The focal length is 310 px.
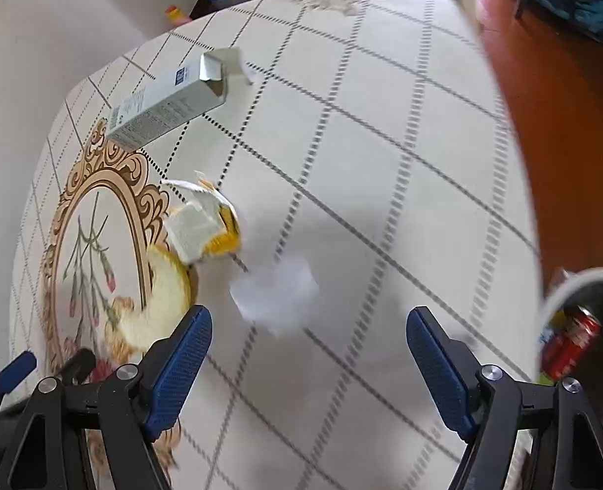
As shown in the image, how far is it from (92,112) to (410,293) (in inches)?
15.65

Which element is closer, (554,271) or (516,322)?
(516,322)

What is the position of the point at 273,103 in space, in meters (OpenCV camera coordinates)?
(-0.021, -0.101, 0.200)

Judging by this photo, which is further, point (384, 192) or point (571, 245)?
point (571, 245)

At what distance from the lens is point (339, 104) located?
0.184m

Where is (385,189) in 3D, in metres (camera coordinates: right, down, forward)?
(0.046, -0.031, 0.163)

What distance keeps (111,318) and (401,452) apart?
0.223 meters

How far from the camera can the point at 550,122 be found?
0.515m

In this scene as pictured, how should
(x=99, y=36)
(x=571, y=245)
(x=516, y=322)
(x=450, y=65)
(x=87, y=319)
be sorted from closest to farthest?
(x=516, y=322) → (x=450, y=65) → (x=87, y=319) → (x=571, y=245) → (x=99, y=36)

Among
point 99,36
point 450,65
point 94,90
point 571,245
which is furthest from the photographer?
point 99,36

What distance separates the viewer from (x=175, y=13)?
2.334 ft

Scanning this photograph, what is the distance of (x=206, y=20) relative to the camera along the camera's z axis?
26.1cm

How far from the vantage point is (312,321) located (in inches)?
6.29

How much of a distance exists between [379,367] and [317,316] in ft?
0.141

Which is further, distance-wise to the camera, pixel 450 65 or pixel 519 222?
pixel 450 65

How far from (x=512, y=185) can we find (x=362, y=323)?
0.378 ft

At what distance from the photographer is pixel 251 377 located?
6.40 inches

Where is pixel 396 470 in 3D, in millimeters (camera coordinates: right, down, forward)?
(50, 123, 126)

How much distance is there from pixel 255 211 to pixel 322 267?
5.5 centimetres

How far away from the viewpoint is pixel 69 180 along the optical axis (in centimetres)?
26.9

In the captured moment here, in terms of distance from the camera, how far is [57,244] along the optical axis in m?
0.252

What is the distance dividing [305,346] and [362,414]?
0.048 m

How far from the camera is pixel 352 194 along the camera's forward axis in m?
0.168
